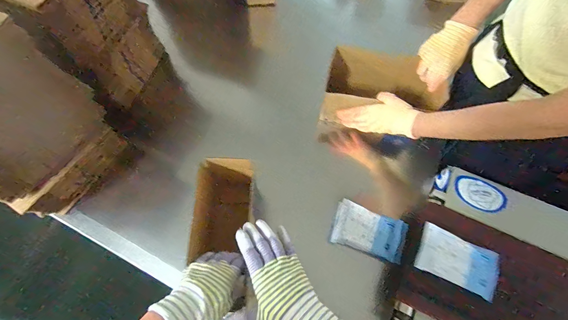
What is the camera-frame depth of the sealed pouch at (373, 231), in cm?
58.4
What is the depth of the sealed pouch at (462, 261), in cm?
50.9
